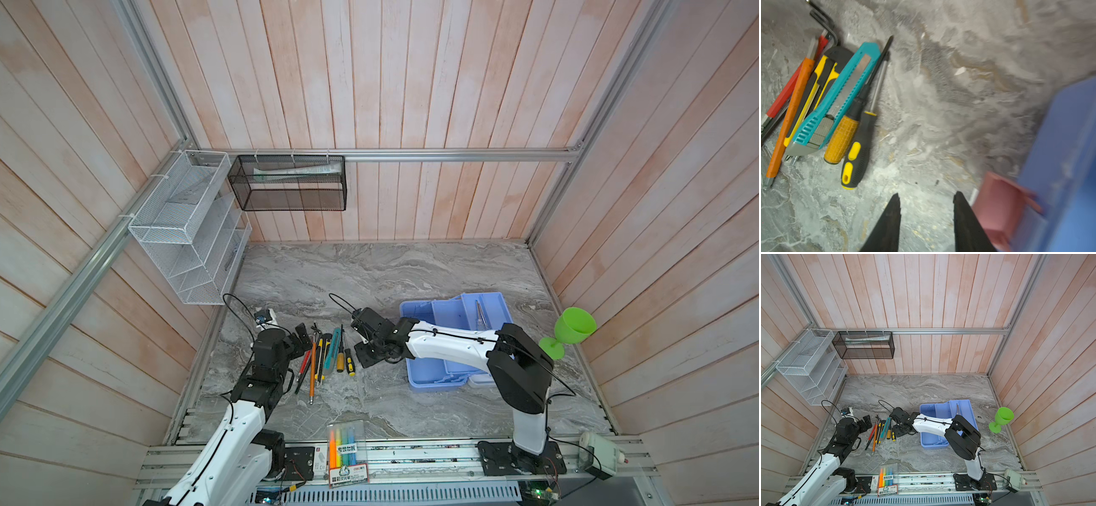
Is the pink handle at (x=999, y=206) to the gripper's left or to its right?
a. left b. right
b
I'd like to know the vertical offset, gripper frame, from my fingers' line to the pink handle at (x=999, y=206).
a. 0.9 inches up b. 0.9 inches down
b
